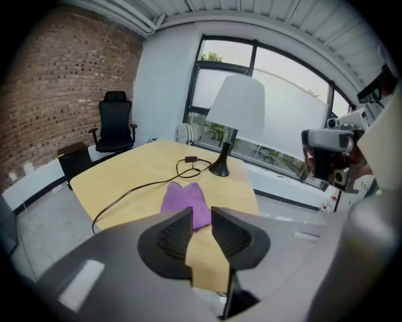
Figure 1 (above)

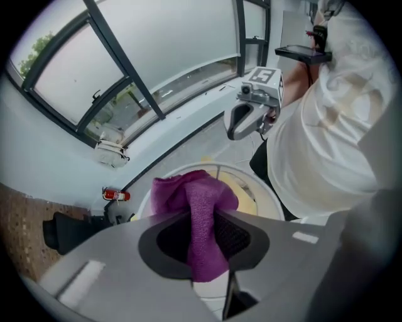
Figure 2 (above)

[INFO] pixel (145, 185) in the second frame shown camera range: 132 cm
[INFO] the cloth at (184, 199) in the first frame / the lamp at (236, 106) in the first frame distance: 28 cm
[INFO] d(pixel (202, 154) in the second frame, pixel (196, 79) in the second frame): 112 cm
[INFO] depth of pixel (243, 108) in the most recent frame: 20 cm
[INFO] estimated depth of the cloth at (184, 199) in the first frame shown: 22 cm
